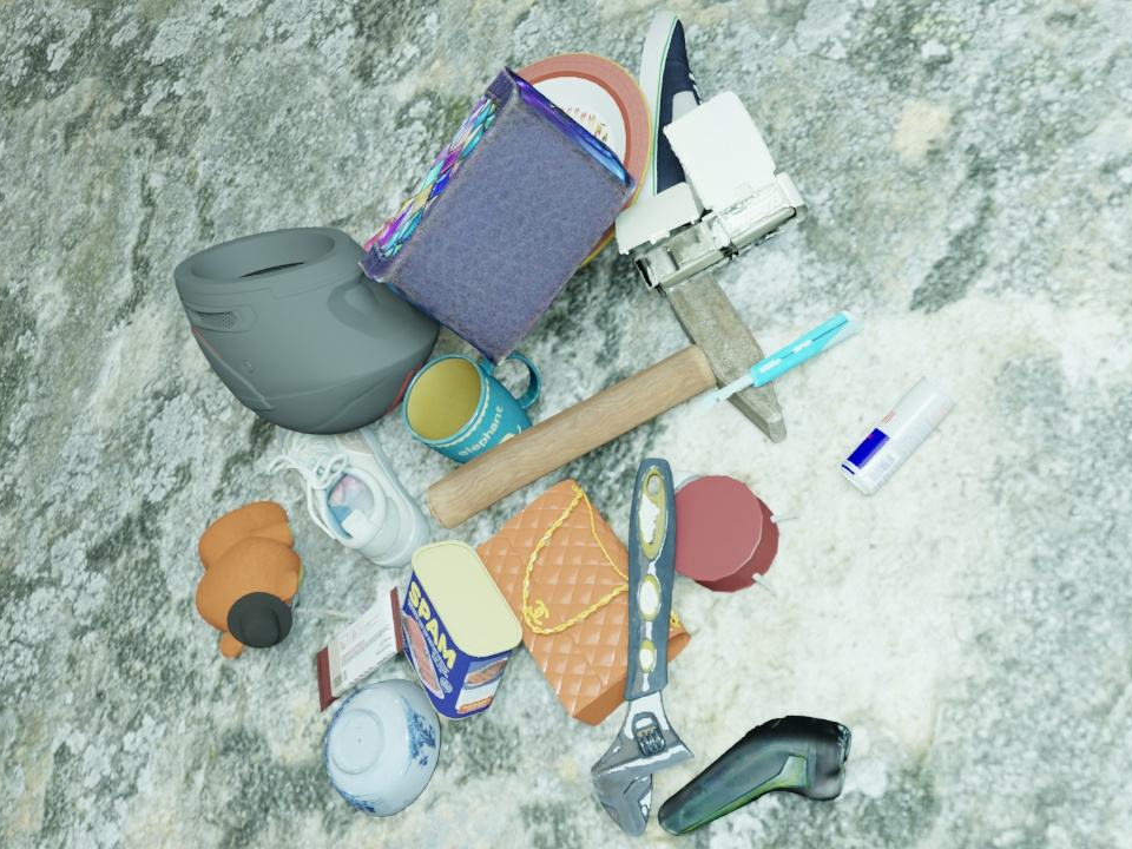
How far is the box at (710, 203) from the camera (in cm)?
85.1
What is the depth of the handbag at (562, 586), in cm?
86.6
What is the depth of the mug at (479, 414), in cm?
94.6
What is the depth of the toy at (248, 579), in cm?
101.8
